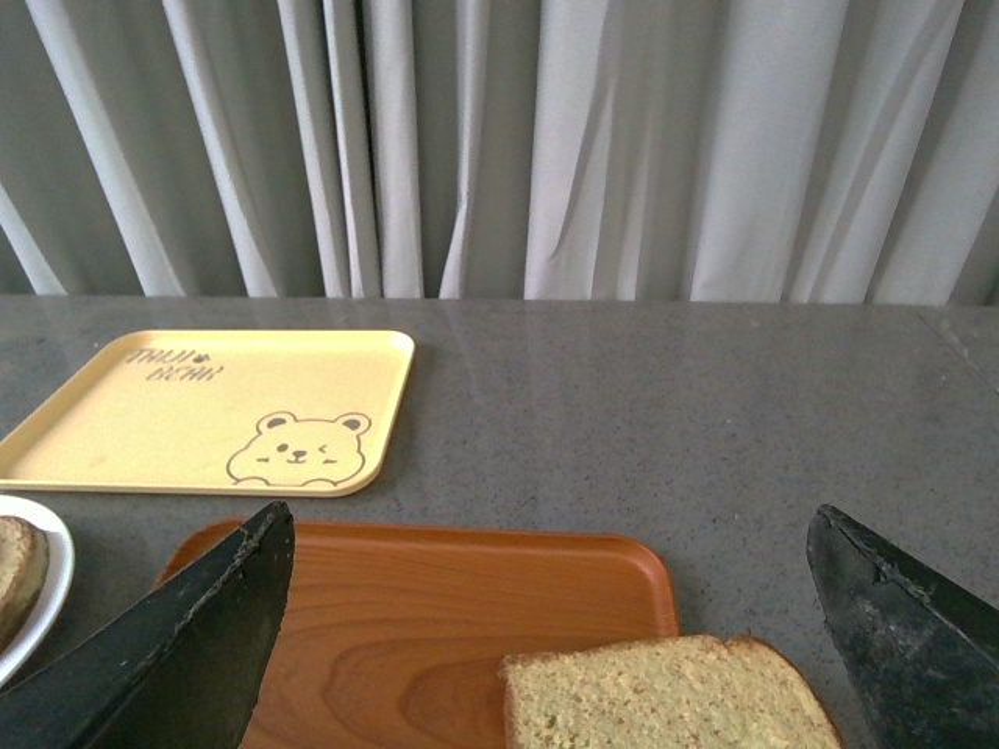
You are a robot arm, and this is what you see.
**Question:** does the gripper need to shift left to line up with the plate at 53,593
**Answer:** yes

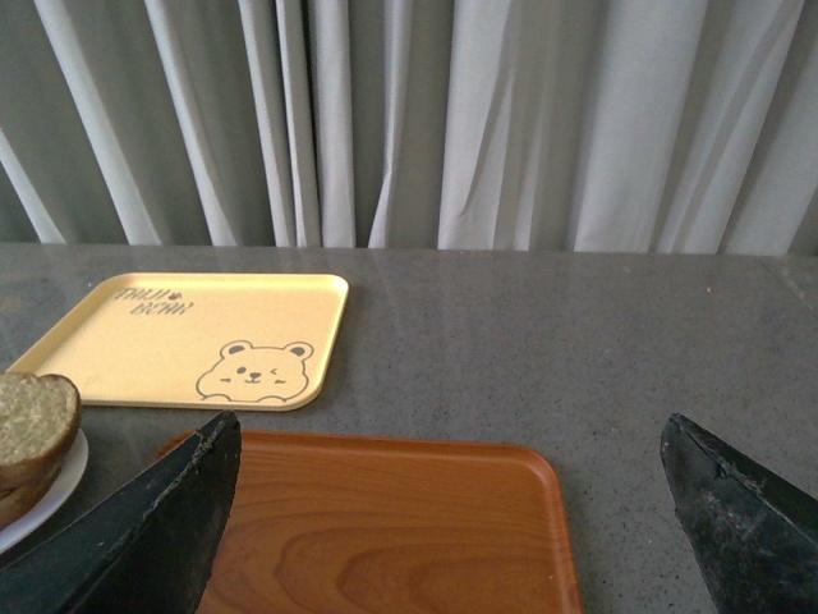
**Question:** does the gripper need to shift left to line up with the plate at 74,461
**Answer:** yes

